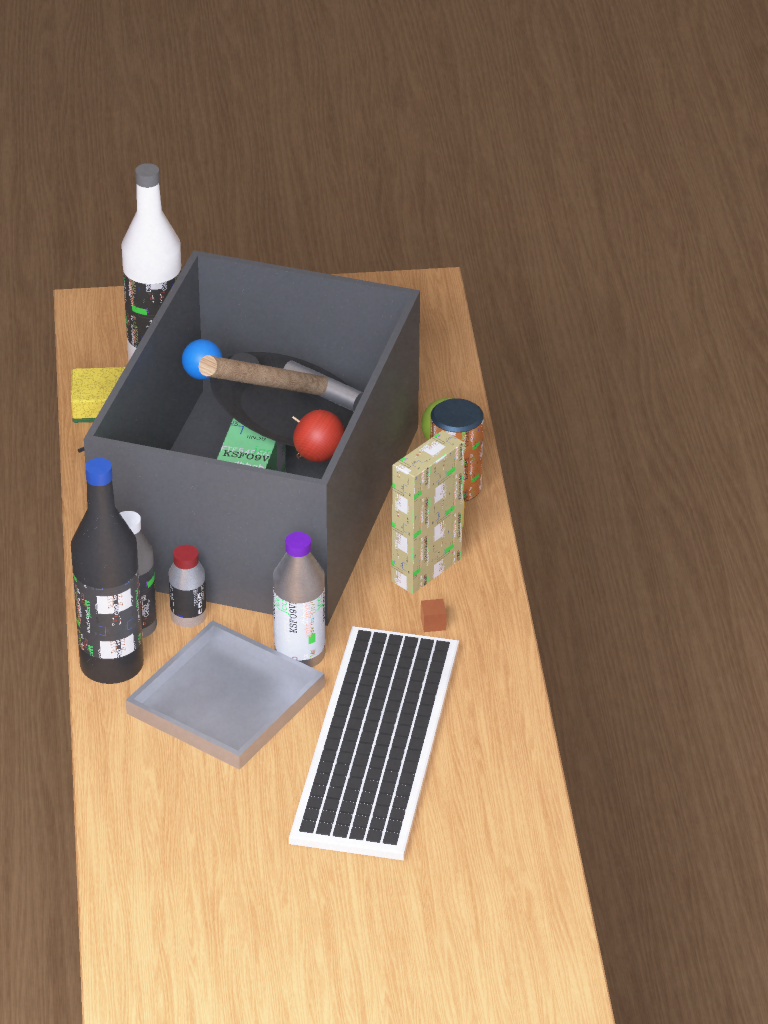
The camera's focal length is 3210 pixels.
What's the camera depth reading for the keyboard seen at 375,744?
a: 369 cm
b: 224 cm
c: 136 cm
a
how far away is the bottle seen at 299,602 from the camera in this shot
a: 263 cm
b: 374 cm
b
Under 800 cm from the camera, the block seen at 433,615?
a: Yes
b: No
a
Give the depth of the hammer seen at 282,379 relative to the camera.
a: 266 cm
b: 393 cm
b
whats closer to the camera the spot at 454,280 or the spot at 623,405
a: the spot at 454,280
b: the spot at 623,405
a
